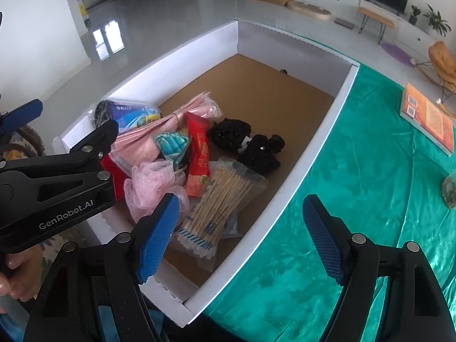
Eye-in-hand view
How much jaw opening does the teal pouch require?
43 millimeters
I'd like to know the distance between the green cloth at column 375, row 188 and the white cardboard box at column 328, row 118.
160 millimeters
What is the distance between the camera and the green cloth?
280 millimeters
